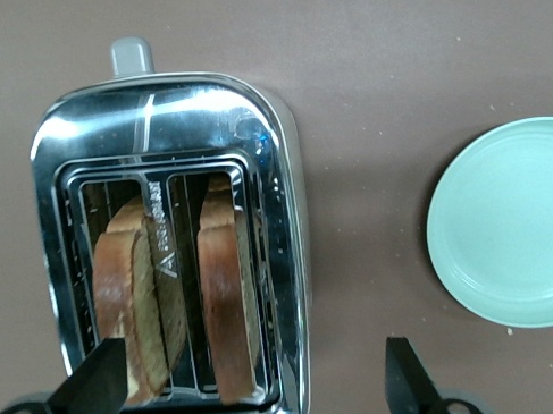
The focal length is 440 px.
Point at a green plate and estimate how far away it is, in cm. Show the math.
Pixel: (537, 210)
Edge pixels: (535, 118), (535, 326)
Span in the image = 326 − 118 = 208 px
Physical span ≈ 20.0 cm
Distance from the camera = focal length × physical span ÷ span in the image = 440 × 20.0 ÷ 208 = 42.3 cm
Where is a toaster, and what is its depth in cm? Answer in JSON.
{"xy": [147, 135], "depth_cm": 24.2}
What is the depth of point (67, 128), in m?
0.244
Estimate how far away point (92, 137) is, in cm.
24.4
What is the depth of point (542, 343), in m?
0.443
